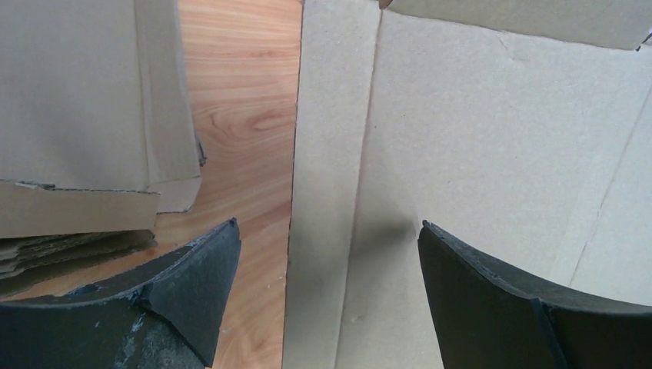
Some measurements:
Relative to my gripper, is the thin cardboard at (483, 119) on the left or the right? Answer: Right
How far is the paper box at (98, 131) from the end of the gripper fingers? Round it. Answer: Around 14 cm
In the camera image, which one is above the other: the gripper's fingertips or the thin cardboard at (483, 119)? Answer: The thin cardboard at (483, 119)
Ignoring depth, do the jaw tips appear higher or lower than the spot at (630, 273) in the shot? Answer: Higher
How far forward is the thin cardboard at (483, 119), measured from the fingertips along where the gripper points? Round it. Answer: Around 3 cm
